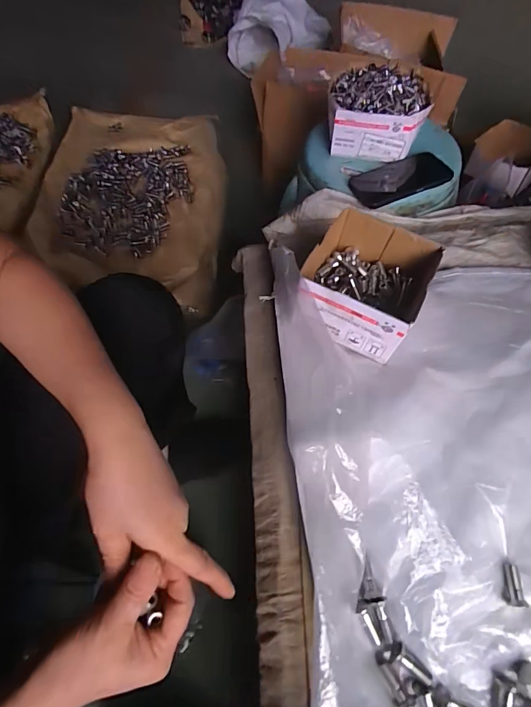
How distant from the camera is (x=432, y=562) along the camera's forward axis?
14.14 inches

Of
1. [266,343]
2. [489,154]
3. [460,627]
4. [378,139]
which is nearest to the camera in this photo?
[460,627]

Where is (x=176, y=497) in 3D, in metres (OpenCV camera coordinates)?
(-0.065, 0.105, 0.290)

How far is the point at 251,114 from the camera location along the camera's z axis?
1788mm

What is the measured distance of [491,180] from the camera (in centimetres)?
87.6

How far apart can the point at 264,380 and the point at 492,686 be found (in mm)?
366

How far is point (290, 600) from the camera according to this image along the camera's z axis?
0.39 metres

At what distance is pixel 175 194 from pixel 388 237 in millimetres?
841

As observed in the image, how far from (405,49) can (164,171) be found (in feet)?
2.72

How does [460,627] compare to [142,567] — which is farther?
[460,627]

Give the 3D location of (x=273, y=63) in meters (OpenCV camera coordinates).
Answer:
(0.020, -0.775, 1.065)

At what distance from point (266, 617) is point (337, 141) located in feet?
2.31

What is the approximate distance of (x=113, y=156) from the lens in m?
1.24

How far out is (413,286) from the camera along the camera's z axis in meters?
0.49

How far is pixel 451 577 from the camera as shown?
36.9 cm

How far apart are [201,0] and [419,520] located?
2288 mm

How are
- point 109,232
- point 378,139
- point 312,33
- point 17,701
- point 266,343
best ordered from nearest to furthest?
point 17,701, point 266,343, point 378,139, point 109,232, point 312,33

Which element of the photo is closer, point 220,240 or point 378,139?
point 378,139

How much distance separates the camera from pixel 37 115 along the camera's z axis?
1.32 m

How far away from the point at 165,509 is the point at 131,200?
1.06 metres

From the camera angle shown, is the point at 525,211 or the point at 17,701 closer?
the point at 17,701

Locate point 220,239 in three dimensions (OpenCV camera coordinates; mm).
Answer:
(-119, -299, 1050)

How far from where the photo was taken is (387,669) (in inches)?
13.61
